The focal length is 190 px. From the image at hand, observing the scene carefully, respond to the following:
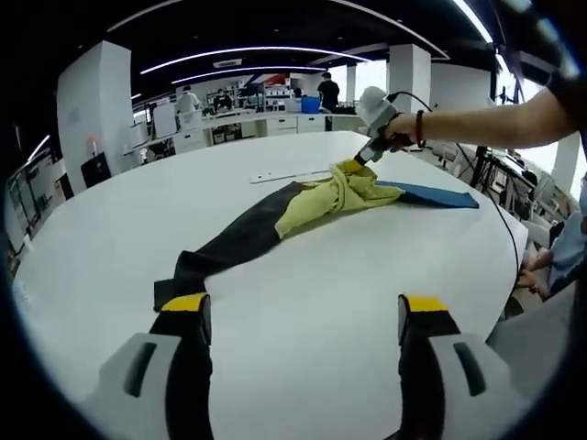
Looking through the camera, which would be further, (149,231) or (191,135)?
(191,135)

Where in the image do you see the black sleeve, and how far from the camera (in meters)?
[220, 252], 0.281 meters

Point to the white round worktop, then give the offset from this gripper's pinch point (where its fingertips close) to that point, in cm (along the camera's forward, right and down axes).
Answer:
(303,302), offset (10.1, 0.4, 5.8)

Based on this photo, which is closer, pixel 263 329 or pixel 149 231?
pixel 263 329

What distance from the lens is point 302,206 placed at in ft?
1.237

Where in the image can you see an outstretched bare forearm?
(486, 119)

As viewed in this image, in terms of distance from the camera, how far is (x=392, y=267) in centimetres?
26.7

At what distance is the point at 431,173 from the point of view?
0.595 meters

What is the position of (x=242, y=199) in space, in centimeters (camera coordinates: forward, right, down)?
(45.5, -14.5, -4.1)

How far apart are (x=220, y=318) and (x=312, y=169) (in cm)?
50.3

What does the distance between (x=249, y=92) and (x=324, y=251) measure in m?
5.819

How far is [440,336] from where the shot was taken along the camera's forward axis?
0.053 m

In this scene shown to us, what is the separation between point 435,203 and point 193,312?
0.525 m

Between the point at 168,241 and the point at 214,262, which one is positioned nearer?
the point at 214,262

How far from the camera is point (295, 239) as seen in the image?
1.072 feet

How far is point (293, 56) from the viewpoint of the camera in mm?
4653

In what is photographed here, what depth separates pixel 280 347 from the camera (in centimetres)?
17.6

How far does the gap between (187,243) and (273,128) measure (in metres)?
2.217

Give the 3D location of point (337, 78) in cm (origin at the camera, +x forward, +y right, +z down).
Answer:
(520.5, 119.2, -459.9)

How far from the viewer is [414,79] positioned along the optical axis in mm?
2808

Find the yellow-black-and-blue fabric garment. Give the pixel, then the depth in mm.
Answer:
(312,206), 368 mm
